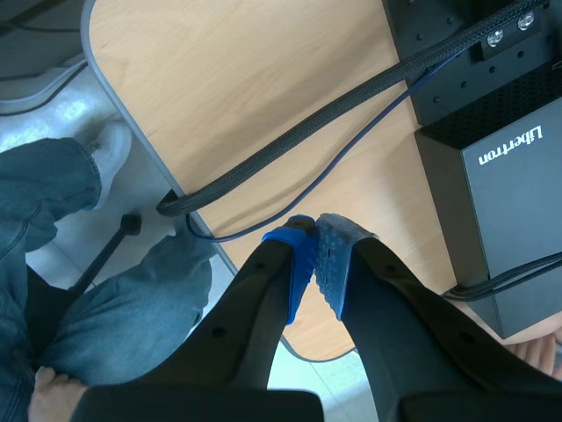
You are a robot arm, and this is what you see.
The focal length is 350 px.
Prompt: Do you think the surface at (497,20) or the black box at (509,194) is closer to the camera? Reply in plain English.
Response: The surface at (497,20) is in front.

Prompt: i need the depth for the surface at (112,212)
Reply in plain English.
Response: 101.9 centimeters or so.

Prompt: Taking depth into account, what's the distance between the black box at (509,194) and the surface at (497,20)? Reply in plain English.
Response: It comes to 14.3 centimeters.

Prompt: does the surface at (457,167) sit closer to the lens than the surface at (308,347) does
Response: Yep

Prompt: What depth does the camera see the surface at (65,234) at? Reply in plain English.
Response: Around 102.1 centimeters.

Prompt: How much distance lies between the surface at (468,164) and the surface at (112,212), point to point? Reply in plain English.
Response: That's roughly 98.8 centimeters.

